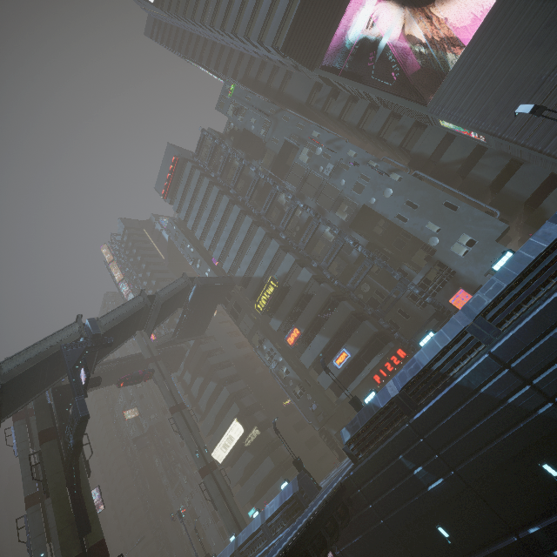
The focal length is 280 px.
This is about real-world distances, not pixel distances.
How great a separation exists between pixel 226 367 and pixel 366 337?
2986 cm

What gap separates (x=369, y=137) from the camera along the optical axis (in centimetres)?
3438

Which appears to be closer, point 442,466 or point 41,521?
point 442,466

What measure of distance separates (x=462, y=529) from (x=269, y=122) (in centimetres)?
4422

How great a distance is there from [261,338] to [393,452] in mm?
24483

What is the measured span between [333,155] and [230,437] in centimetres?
4319

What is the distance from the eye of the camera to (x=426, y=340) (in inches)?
671

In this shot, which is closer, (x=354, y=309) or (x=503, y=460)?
(x=503, y=460)

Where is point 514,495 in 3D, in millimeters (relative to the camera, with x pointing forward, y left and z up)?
(13062, -11083, -10185)

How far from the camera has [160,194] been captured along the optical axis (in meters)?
53.6

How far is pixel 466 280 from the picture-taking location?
24438 mm

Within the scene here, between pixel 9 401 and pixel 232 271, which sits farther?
pixel 232 271

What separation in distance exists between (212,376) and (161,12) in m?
67.4

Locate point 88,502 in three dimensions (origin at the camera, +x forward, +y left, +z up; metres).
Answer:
(19.59, 13.38, -15.77)

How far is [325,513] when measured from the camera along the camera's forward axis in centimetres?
1648

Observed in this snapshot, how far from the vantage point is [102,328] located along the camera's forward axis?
24.2 metres

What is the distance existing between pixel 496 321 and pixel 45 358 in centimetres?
2925

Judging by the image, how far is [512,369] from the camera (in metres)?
13.2

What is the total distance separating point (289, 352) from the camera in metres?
37.6

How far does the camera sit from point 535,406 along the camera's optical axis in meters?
12.4

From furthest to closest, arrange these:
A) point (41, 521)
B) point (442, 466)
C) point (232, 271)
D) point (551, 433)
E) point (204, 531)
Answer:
1. point (204, 531)
2. point (232, 271)
3. point (41, 521)
4. point (442, 466)
5. point (551, 433)

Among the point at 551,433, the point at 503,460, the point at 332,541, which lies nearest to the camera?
the point at 551,433

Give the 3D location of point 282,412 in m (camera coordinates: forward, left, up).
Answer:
(46.72, -0.66, -22.41)
